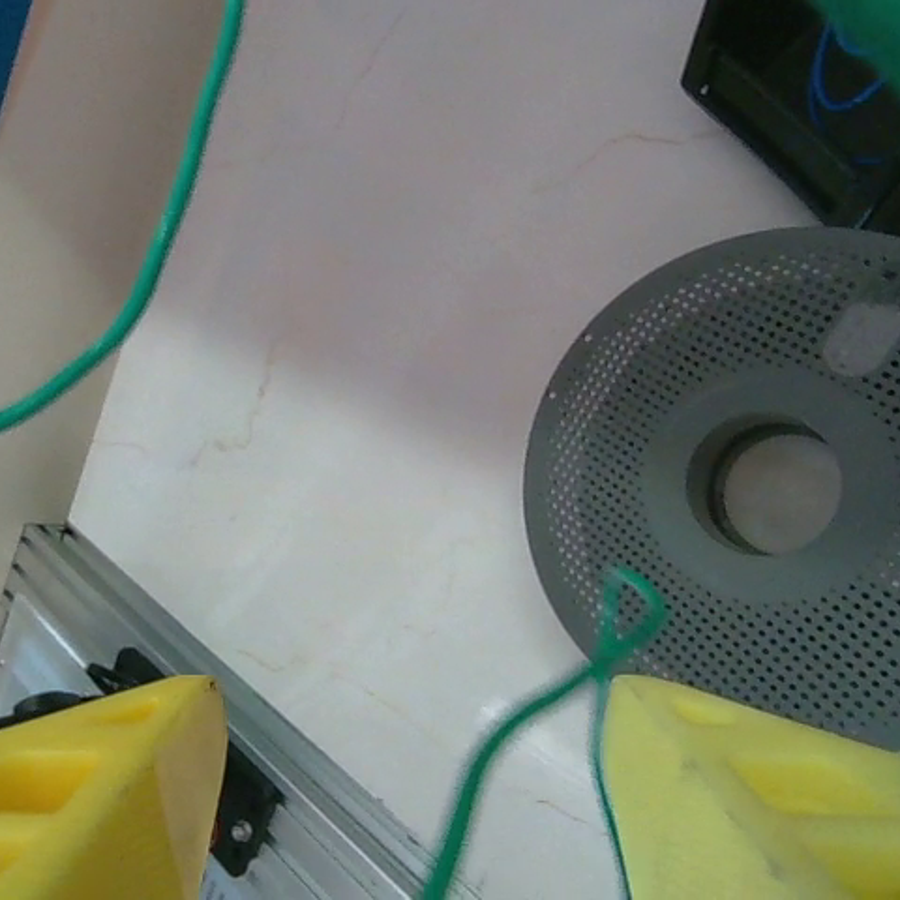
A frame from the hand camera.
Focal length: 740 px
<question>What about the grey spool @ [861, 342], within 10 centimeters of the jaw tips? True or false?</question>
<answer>false</answer>
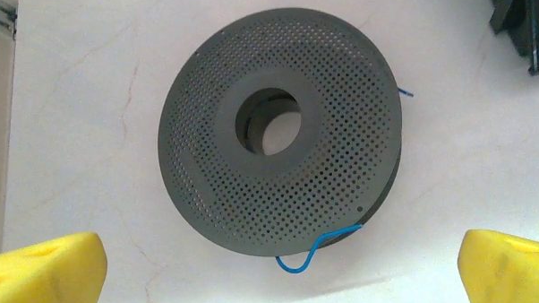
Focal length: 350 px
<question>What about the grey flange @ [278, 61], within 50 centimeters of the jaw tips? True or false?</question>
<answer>true</answer>
